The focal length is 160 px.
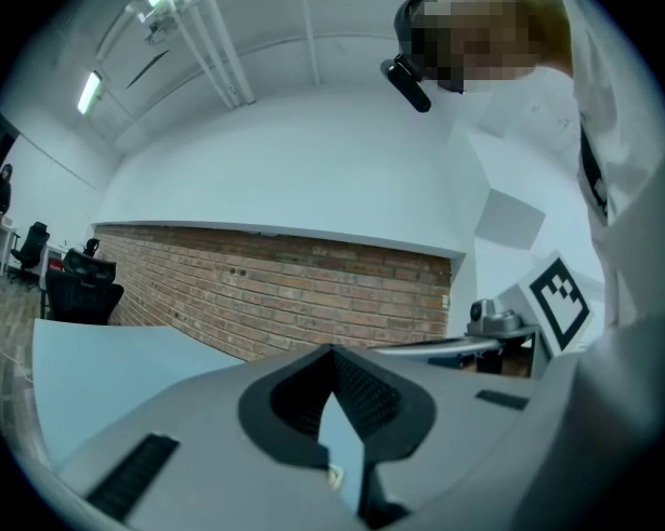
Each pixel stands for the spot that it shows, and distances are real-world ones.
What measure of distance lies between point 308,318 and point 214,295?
554 millimetres

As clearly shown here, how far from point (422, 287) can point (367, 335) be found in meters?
0.35

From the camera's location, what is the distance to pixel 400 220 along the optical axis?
2.156ft

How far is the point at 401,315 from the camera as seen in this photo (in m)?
0.69

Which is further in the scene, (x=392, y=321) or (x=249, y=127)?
(x=249, y=127)

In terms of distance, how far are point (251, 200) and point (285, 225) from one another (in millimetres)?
261

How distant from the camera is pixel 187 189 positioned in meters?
0.85

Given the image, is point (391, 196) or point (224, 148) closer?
point (391, 196)

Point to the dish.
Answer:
(331, 477)

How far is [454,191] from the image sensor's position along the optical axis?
0.68 metres

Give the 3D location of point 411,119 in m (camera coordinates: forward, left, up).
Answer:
(0.845, -0.550, 1.028)

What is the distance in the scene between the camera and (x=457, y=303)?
0.62 metres

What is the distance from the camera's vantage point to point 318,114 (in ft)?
2.99

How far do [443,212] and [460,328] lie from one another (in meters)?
0.52

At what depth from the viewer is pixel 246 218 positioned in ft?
2.38

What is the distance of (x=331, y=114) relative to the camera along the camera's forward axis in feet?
2.95

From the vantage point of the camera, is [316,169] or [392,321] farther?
[316,169]

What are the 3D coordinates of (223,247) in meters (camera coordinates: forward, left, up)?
(0.865, 0.647, 0.109)
